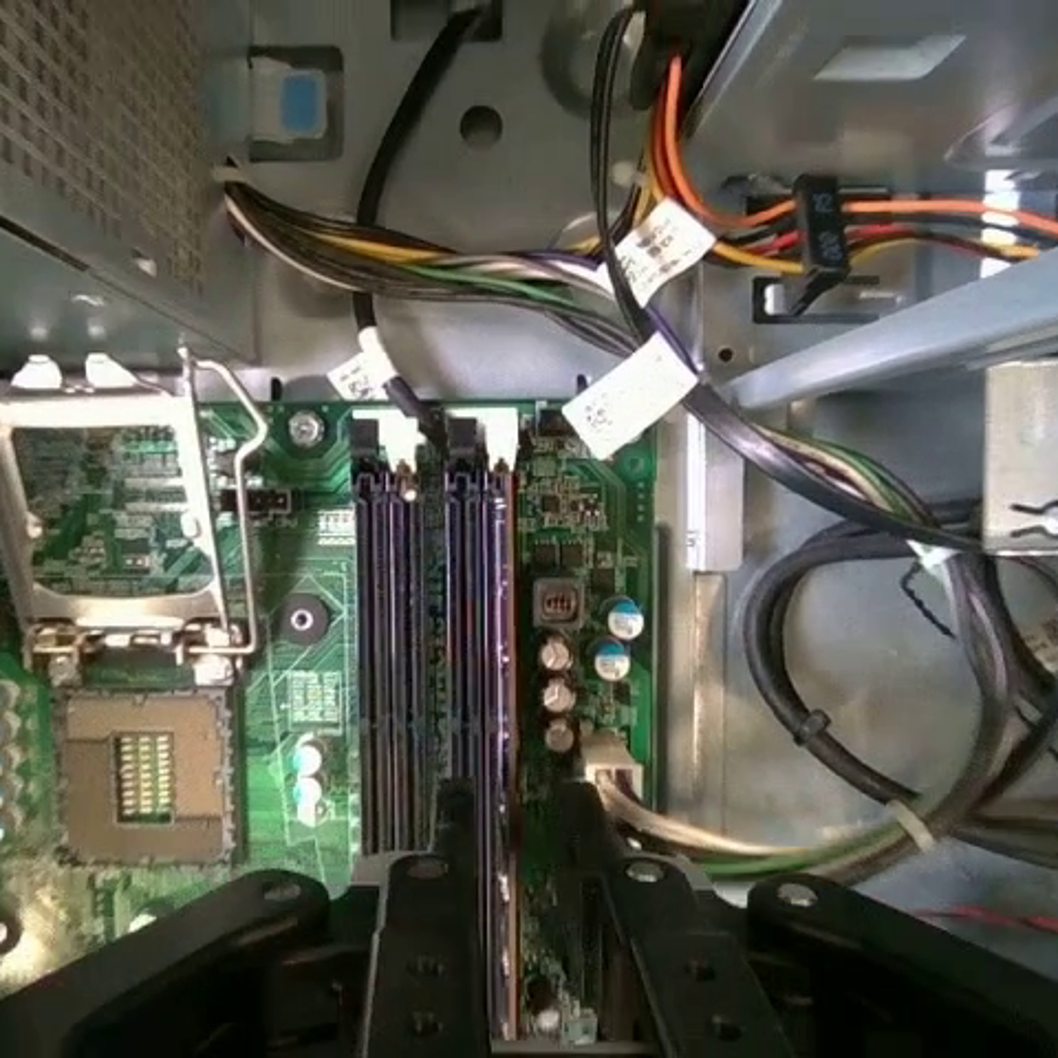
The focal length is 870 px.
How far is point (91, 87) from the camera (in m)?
0.12
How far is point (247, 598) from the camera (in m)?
0.19
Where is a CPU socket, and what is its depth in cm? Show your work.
Position in the image: (137, 761)
Opposite edges: (146, 695), (146, 862)
Size in the image = 862 - 695 = 167 px
True size: about 4.0 cm
Depth = focal length * true size / size in the image = 870 * 4.0 / 167 = 20.8 cm
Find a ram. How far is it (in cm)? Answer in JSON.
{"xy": [508, 664], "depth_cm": 18.5}
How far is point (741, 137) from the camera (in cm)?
16.6
